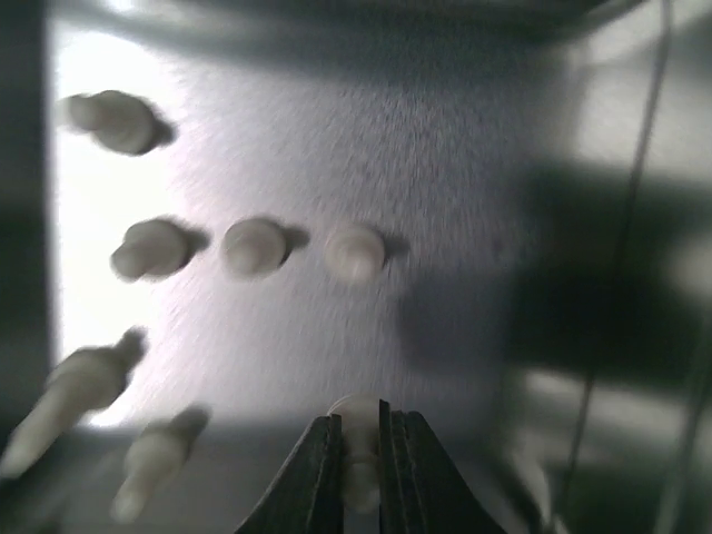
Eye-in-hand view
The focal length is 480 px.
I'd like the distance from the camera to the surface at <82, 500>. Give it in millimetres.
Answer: approx. 143 millimetres
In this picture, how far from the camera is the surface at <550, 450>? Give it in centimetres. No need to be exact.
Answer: approx. 15 centimetres
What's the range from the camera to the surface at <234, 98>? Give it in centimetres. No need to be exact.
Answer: approx. 12 centimetres
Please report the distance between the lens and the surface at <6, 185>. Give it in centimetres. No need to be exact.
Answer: approx. 12 centimetres
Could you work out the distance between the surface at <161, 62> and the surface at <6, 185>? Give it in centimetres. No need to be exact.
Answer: approx. 5 centimetres
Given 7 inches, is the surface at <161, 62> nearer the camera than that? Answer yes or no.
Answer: yes
